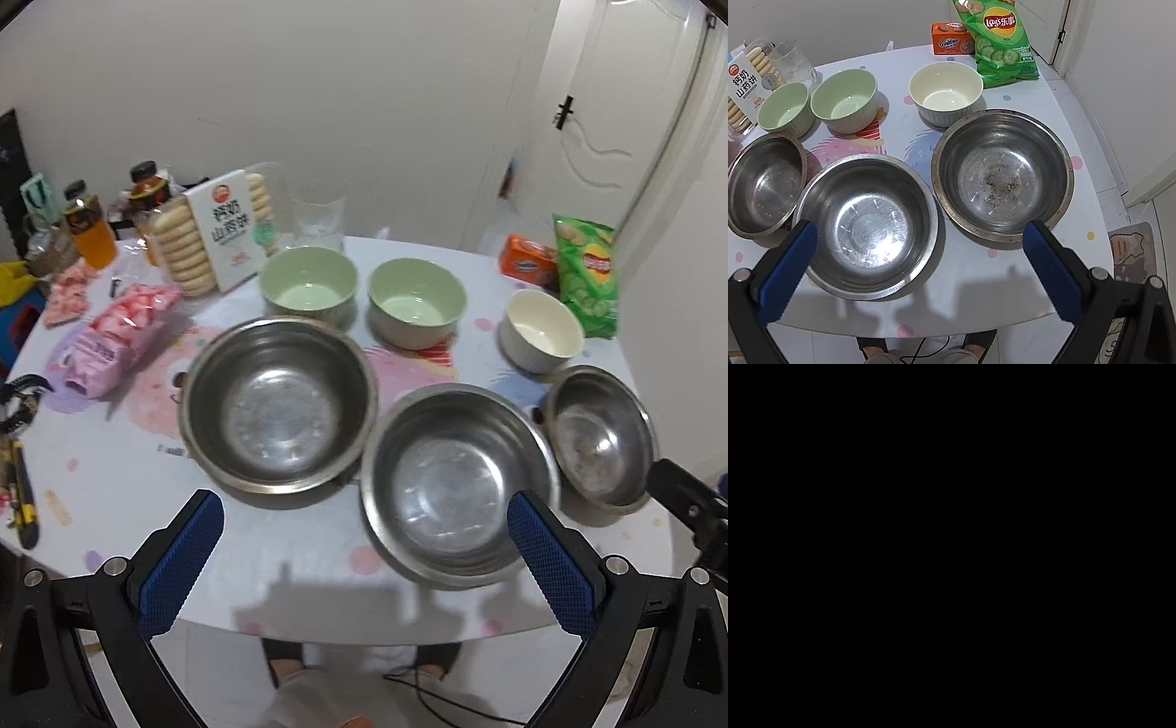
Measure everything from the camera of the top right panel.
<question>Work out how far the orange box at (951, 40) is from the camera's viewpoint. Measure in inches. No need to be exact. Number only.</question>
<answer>17</answer>
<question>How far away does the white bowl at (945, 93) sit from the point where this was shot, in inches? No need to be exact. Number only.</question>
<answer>16</answer>
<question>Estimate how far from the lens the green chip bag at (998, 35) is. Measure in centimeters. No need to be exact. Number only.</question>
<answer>36</answer>
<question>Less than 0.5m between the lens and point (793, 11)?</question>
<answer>No</answer>
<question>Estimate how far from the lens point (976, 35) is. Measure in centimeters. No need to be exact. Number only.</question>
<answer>37</answer>
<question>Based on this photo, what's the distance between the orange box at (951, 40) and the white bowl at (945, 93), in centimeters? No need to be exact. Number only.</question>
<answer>12</answer>
